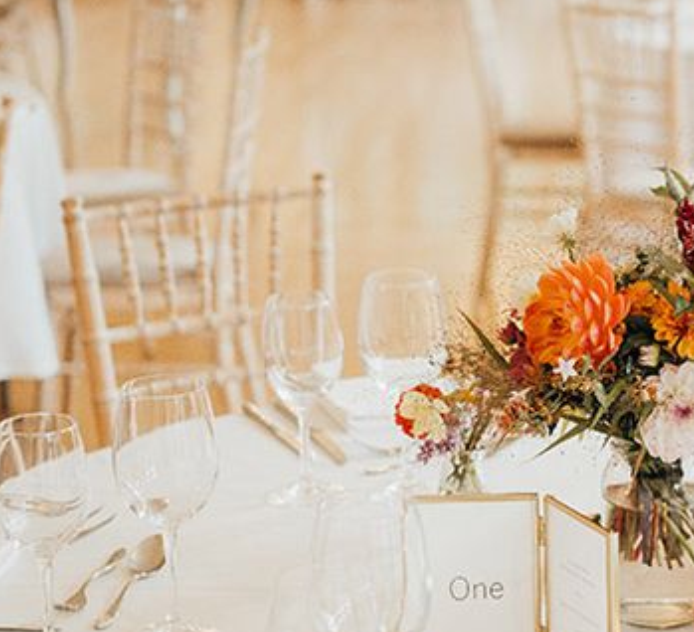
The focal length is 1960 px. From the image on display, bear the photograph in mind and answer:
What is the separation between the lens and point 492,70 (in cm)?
558

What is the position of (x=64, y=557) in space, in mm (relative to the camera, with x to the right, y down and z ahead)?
(-293, 251, 2067)

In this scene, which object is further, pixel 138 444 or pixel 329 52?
pixel 329 52

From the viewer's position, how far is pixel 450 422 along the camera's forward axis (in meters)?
1.77

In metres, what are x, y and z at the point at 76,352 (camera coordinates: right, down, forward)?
(-0.68, 0.09, 4.98)

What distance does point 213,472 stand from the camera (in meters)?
1.87

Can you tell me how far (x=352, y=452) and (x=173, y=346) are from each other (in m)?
3.11

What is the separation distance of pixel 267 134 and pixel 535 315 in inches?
271

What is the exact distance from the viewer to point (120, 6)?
12931 millimetres

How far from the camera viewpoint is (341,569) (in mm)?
1391

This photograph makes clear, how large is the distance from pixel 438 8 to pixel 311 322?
432 inches

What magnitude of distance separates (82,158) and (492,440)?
6.26 m

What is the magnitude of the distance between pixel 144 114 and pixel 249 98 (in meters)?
3.42

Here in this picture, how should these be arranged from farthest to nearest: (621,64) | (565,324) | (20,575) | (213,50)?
(213,50) → (621,64) → (20,575) → (565,324)

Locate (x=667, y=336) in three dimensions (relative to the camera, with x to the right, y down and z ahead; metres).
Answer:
(0.27, 0.02, 1.64)

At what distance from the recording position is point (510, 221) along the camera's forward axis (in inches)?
231

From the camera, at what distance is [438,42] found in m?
11.4

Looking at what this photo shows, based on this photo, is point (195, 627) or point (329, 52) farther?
point (329, 52)

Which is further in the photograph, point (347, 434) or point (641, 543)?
point (347, 434)

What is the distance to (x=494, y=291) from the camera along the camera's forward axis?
1837 mm

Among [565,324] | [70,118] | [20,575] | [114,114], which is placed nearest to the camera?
[565,324]

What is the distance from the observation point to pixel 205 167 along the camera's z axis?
7.74m

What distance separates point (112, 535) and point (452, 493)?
515mm
